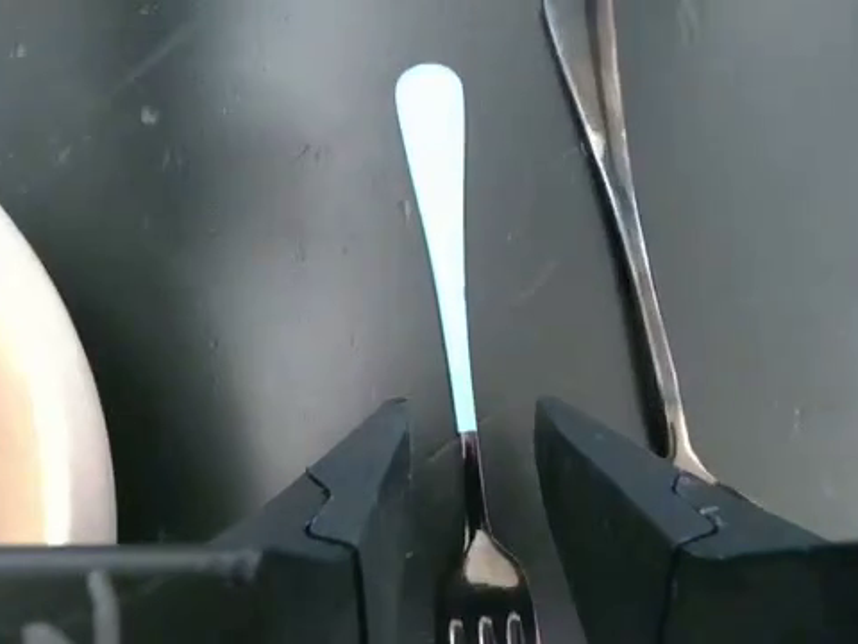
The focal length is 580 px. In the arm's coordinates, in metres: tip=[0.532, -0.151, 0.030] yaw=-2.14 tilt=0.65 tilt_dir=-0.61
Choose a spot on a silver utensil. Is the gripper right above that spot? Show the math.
Silver utensil: at (619, 213)
Going straight down, the gripper lands at: (467, 440)
Gap right in the picture ≈ 0.037 m
Gap up in the picture ≈ 0.053 m
Picture right, in the arm's axes = (cos(yaw), sin(yaw)) = (cos(-2.14), sin(-2.14)) = (-0.539, -0.842)
Picture up, in the arm's axes = (-sin(yaw), cos(yaw)) = (0.842, -0.539)
Move = gap right × picture right + gap up × picture up = 0.037 × (-0.539, -0.842) + 0.053 × (0.842, -0.539) = (0.025, -0.060) m
New position = tip + move = (0.532, -0.151) + (0.025, -0.060) = (0.557, -0.211) m
Length of the move = √(0.025² + (-0.060)²) = 0.065 m
Lined up (within 0.02 m)? 0.065 ≥ 0.02, so no
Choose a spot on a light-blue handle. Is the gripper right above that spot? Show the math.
Light-blue handle: at (433, 197)
Going straight down, the gripper lands at: (467, 440)
Gap right in the picture ≈ -0.008 m
Gap up in the picture ≈ 0.058 m
Picture right, in the arm's axes = (cos(yaw), sin(yaw)) = (cos(-2.14), sin(-2.14)) = (-0.539, -0.842)
Picture up, in the arm's axes = (-sin(yaw), cos(yaw)) = (0.842, -0.539)
Move = gap right × picture right + gap up × picture up = -0.008 × (-0.539, -0.842) + 0.058 × (0.842, -0.539) = (0.053, -0.025) m
New position = tip + move = (0.532, -0.151) + (0.053, -0.025) = (0.585, -0.176) m
Length of the move = √(0.053² + (-0.025)²) = 0.059 m
Lined up (within 0.02 m)? 0.059 ≥ 0.02, so no
